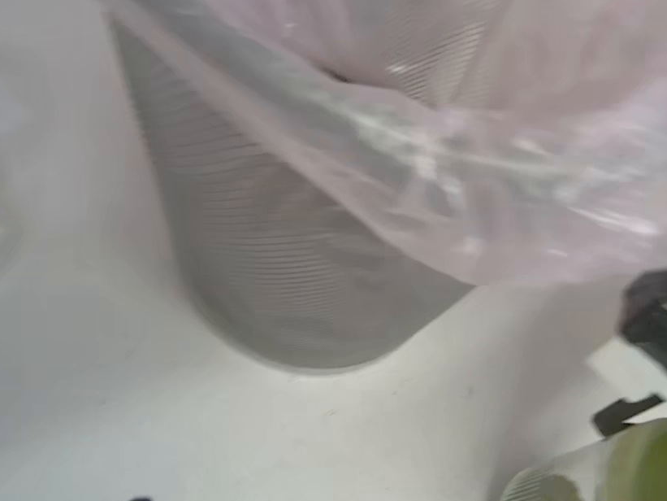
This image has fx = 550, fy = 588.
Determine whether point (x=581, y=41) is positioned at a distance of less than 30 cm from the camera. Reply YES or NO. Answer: YES
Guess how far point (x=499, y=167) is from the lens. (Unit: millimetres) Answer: 110 mm
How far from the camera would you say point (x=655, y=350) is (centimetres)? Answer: 18.7 cm
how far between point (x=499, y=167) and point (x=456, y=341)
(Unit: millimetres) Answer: 295 mm
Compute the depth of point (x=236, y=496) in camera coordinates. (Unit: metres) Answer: 0.326 m
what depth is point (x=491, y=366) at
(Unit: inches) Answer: 15.2 in
